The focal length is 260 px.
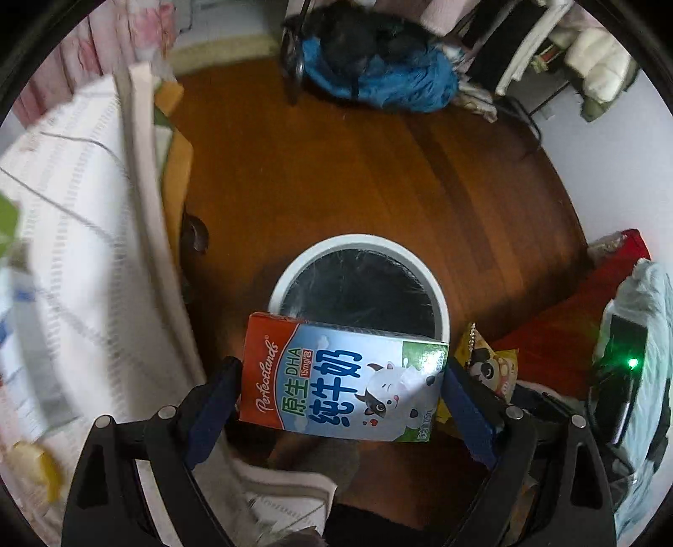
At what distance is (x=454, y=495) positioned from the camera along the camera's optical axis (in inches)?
22.48

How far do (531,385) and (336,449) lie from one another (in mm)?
408

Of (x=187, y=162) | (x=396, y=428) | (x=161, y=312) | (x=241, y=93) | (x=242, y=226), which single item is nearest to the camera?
(x=396, y=428)

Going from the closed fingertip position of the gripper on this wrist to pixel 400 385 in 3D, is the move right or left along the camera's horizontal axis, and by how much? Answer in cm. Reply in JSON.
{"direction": "right", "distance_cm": 2.5}

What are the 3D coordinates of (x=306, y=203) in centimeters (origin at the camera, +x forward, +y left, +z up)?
(61.7, 8.1, 20.8)

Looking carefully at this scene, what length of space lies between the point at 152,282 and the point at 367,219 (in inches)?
22.34

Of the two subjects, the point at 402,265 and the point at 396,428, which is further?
the point at 402,265

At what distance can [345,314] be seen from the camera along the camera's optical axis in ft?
1.627

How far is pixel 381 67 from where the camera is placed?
1.790 feet

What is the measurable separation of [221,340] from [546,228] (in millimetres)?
1384

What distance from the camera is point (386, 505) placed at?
519 millimetres

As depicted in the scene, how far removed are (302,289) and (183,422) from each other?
0.312 meters

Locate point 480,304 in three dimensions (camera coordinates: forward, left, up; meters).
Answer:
(0.708, -0.431, -0.053)

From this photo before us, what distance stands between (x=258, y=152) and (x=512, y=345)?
825mm

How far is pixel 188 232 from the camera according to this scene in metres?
0.473

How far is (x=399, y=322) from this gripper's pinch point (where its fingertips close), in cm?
31.9

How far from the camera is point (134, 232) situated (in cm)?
13.6

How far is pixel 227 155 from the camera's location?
58.4cm

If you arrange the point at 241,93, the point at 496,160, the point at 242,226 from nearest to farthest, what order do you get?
1. the point at 242,226
2. the point at 241,93
3. the point at 496,160

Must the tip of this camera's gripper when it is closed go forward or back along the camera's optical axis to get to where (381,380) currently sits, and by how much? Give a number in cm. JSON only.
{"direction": "back", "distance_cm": 3.2}

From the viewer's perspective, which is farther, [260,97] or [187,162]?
[260,97]

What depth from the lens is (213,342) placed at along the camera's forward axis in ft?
1.640

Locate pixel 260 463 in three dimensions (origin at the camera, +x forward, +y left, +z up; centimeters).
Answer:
(36.8, 14.1, -31.7)

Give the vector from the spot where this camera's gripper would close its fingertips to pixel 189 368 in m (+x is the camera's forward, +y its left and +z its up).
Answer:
(0.045, 0.121, -0.031)

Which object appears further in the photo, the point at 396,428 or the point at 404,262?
the point at 404,262

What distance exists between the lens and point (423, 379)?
9.9 cm

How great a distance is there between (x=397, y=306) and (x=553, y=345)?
394mm
